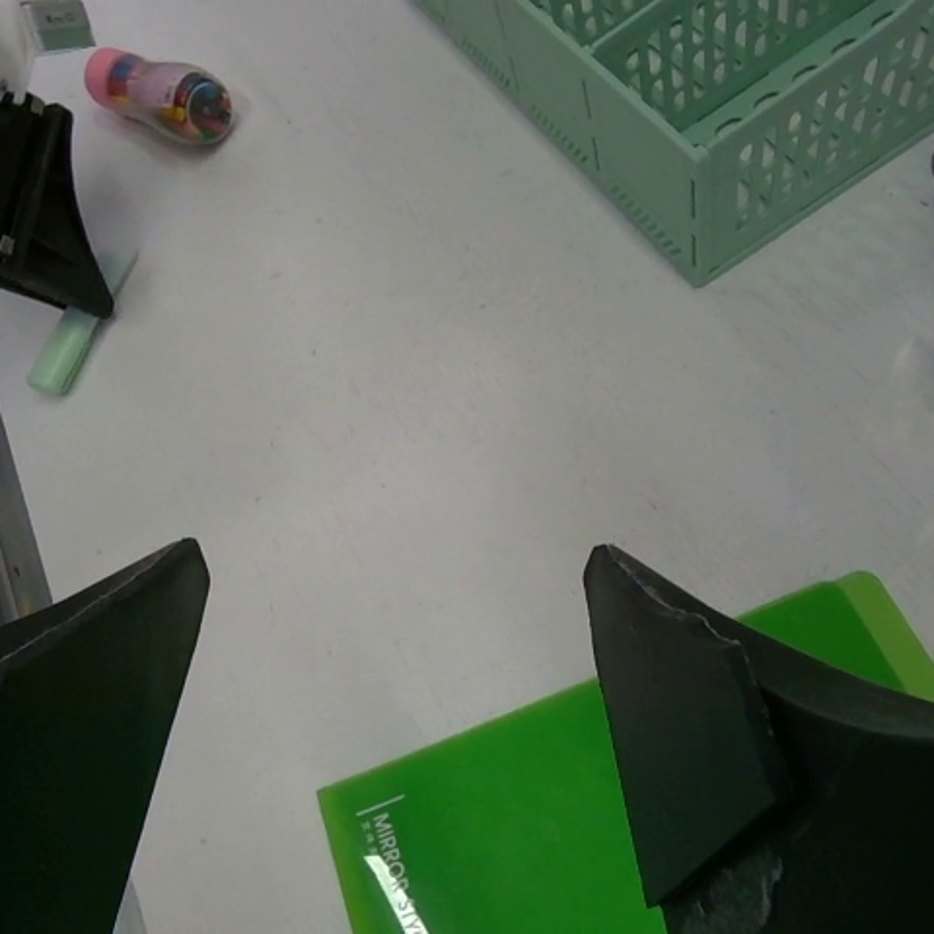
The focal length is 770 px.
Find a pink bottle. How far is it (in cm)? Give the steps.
Pixel: (154, 88)
Edges: (145, 125), (173, 63)
Size in pixels = √((173 − 145)² + (125 − 63)²) = 68 px
Physical size ≈ 4.6 cm
Distance = focal length × physical size / size in pixels = 770 × 4.6 / 68 = 52.1 cm
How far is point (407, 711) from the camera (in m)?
0.342
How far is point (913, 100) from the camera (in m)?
0.337
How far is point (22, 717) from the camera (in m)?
0.083
